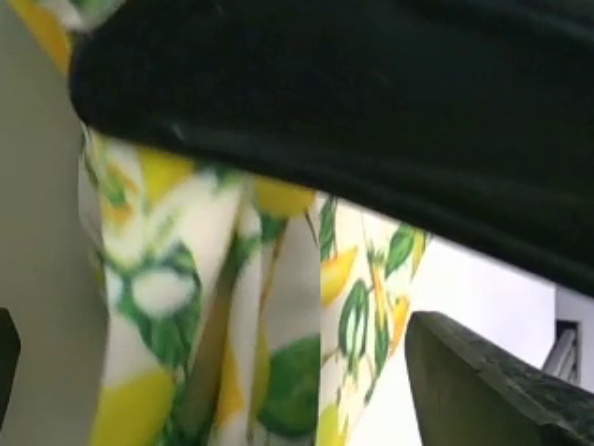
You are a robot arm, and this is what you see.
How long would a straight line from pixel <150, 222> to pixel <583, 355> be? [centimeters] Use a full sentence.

Going straight from pixel <150, 222> to pixel <583, 355> covers 79.4 cm.

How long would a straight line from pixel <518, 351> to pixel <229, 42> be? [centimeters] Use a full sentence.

Going straight from pixel <518, 351> to pixel <229, 42> covers 59.0 cm.

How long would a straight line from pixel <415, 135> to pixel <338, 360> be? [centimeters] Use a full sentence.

Going straight from pixel <415, 135> to pixel <338, 360> covers 14.6 cm.

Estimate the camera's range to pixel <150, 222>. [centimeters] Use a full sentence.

The distance between the lens and pixel <150, 222> is 9.4 cm.

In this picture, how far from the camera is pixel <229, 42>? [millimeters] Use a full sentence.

The camera sees pixel <229, 42> at a depth of 76 mm.

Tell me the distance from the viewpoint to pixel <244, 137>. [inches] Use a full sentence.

The depth of pixel <244, 137> is 3.1 in.

